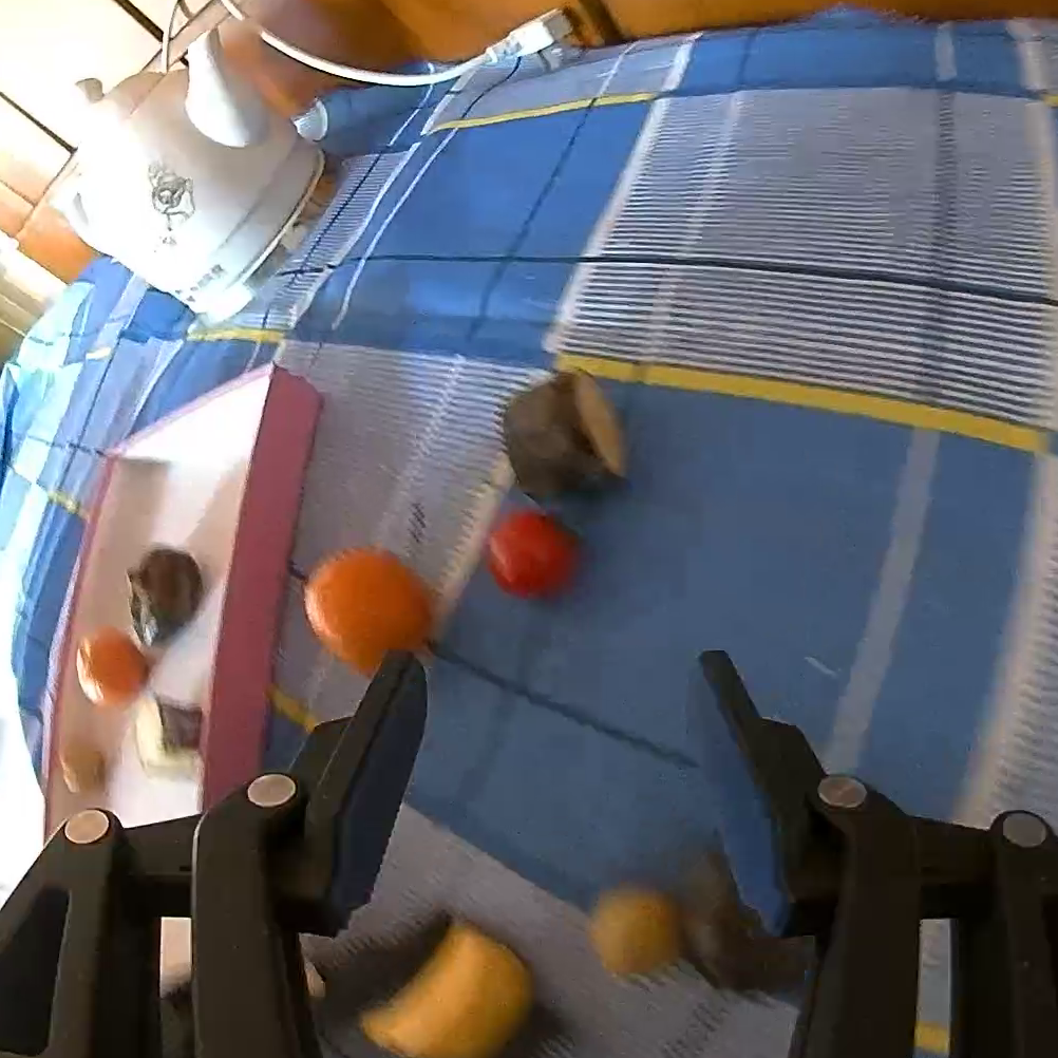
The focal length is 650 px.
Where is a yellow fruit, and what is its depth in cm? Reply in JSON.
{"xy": [635, 924], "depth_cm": 12.8}
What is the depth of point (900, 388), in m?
0.17
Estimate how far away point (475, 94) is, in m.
0.35
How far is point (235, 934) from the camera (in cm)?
4.8
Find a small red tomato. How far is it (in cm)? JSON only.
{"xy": [529, 547], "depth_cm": 18.4}
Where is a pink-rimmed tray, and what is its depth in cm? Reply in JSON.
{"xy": [212, 480], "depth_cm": 31.3}
